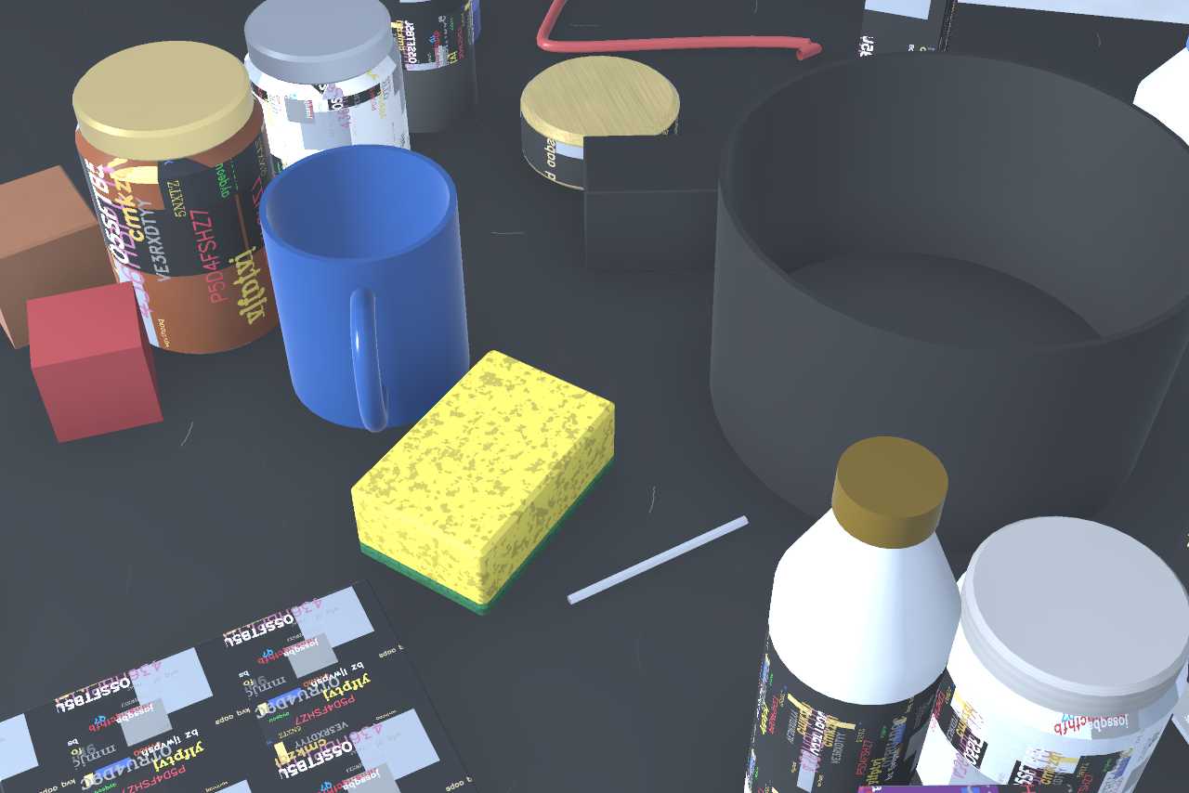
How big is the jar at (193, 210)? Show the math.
Real size ≈ 13.9 cm
Edge pixels: (145, 44), (234, 348)
Apparent size = √((234 − 145)² + (348 − 44)²) = 317 px
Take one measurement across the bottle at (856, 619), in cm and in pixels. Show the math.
Real size ≈ 5.3 cm
Edge pixels: (770, 607), (955, 634)
Apparent size = √((955 − 770)² + (634 − 607)²) = 187 px
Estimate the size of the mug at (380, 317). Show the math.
Real size ≈ 12.4 cm
Edge pixels: (346, 146), (401, 424)
Apparent size = √((401 − 346)² + (424 − 146)²) = 283 px
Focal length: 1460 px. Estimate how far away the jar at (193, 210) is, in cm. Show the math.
Distance = focal length × real size ÷ apparent size = 1460 × 13.9 ÷ 317 = 64.0 cm
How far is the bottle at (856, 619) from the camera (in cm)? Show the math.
Distance = focal length × real size ÷ apparent size = 1460 × 5.3 ÷ 187 = 41.4 cm
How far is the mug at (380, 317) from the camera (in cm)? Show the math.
Distance = focal length × real size ÷ apparent size = 1460 × 12.4 ÷ 283 = 64.0 cm
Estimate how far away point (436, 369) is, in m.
0.639
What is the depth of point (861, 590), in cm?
40.6
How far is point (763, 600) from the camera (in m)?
0.580
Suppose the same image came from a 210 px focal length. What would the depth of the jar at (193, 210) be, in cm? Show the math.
Distance = focal length × real size ÷ apparent size = 210 × 13.9 ÷ 317 = 9.2 cm
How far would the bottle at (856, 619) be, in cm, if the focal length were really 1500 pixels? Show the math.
Distance = focal length × real size ÷ apparent size = 1500 × 5.3 ÷ 187 = 42.5 cm
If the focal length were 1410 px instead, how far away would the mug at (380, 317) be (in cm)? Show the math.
Distance = focal length × real size ÷ apparent size = 1410 × 12.4 ÷ 283 = 61.8 cm
